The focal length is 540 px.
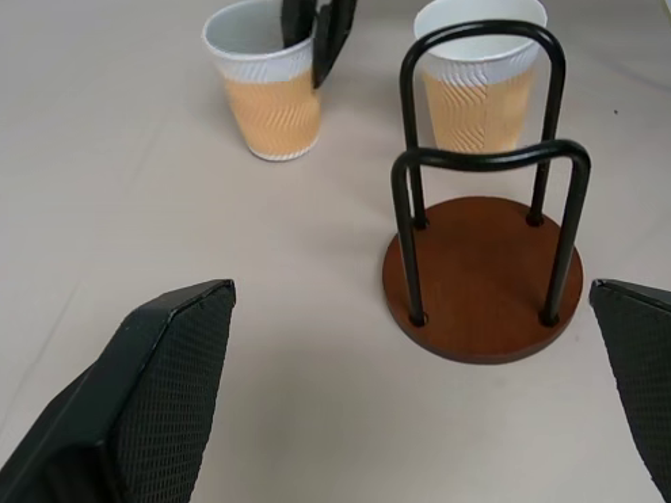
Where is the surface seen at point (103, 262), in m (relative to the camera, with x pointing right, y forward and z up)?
(-0.150, 0.351, -0.007)

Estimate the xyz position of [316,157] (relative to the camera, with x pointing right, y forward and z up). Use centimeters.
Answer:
(-1.3, 37.1, 6.5)

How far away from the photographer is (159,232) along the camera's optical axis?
35.7cm

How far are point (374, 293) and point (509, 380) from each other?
0.084 metres

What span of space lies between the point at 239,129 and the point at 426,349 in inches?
9.06

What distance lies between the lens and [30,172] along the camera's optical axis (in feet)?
1.394

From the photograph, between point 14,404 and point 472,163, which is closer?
point 472,163

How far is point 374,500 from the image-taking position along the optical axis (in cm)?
23.1

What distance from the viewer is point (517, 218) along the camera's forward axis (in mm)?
297

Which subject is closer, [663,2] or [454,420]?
[454,420]

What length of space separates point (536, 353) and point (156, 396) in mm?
225

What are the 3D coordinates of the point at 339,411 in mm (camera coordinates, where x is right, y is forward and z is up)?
(2, 258, -78)

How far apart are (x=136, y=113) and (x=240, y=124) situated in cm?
13.7

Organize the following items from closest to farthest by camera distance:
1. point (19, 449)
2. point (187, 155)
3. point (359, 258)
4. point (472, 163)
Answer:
point (19, 449)
point (472, 163)
point (359, 258)
point (187, 155)

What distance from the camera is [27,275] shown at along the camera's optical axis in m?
0.357

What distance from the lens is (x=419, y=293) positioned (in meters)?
0.249

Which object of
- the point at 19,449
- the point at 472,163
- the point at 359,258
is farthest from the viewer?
the point at 359,258

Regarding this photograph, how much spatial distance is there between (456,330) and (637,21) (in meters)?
0.306

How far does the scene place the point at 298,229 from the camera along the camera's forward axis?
13.18 inches

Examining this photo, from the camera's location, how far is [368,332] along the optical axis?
11.04 inches

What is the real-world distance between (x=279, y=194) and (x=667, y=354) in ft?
0.975

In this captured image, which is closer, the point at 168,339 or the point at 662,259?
the point at 168,339

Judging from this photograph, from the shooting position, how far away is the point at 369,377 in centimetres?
26.6
